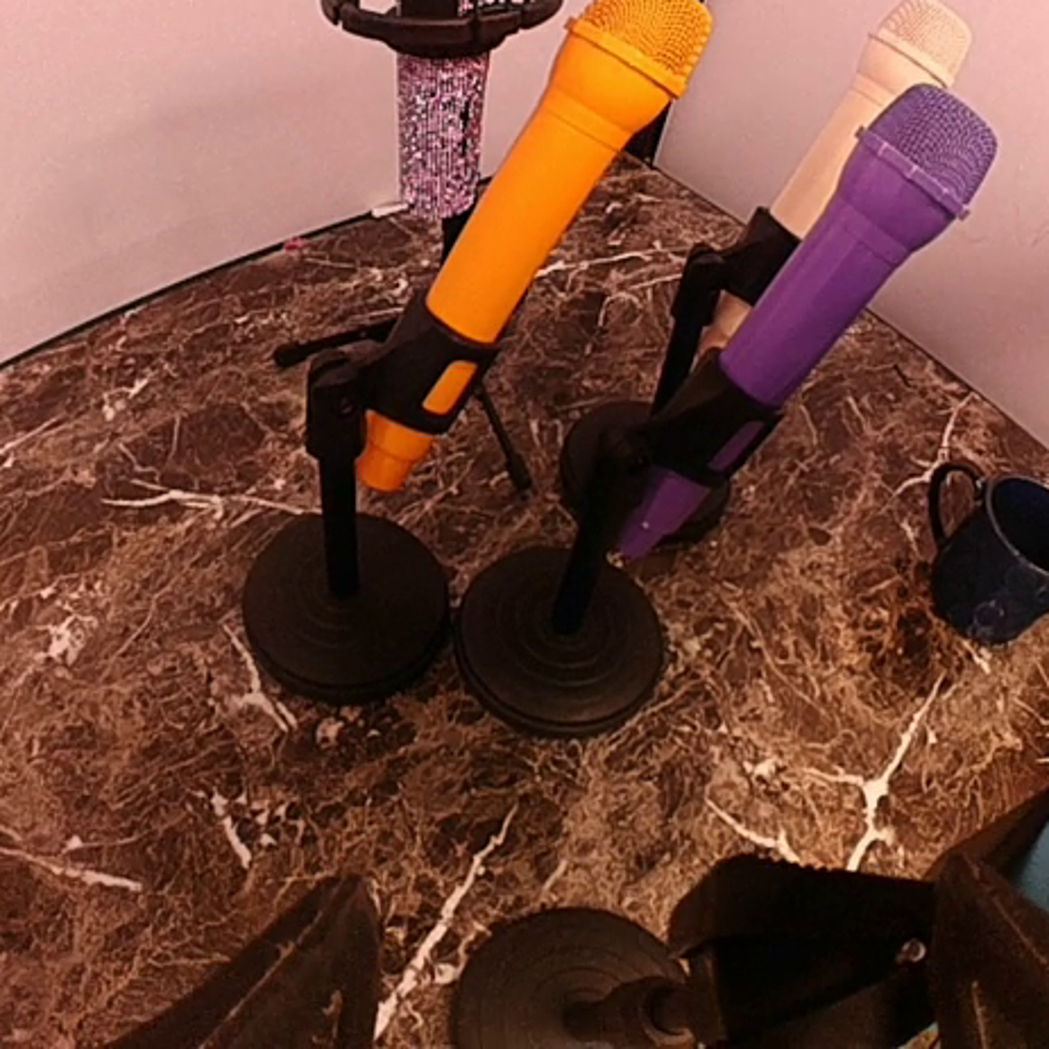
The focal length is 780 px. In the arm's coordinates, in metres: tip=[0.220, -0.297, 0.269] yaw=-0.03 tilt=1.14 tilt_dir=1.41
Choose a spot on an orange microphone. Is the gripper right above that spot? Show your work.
Orange microphone: at (628, 53)
Going straight down, the gripper lands at: (497, 1011)
Offset right in the image ≈ -0.011 m, ignoring height (the point only appears right of the landing spot because of the viewpoint)
Offset up in the image ≈ 0.245 m
Image right, in the arm's axes = (cos(yaw), sin(yaw)) = (cos(-0.03), sin(-0.03)) = (1.000, -0.030)
Image up, in the arm's axes = (-sin(yaw), cos(yaw)) = (0.030, 1.000)
Move = offset right × image right + offset up × image up = -0.011 × (1.000, -0.030) + 0.245 × (0.030, 1.000) = (-0.004, 0.245) m
Target = tip + move = (0.220, -0.297) + (-0.004, 0.245) = (0.216, -0.052) m
Distance to move = √((-0.004)² + 0.245²) = 0.245 m
Lined up (within 0.02 m)? 0.245 ≥ 0.02, so no
